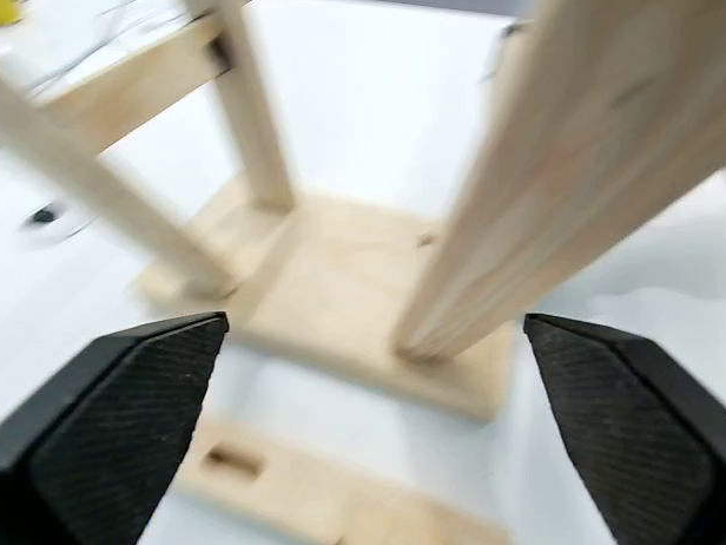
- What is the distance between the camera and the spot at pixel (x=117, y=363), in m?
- Approximately 0.062 m.
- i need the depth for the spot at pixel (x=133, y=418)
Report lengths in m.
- Approximately 0.063 m.
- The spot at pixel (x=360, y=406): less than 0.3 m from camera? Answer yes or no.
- Yes.
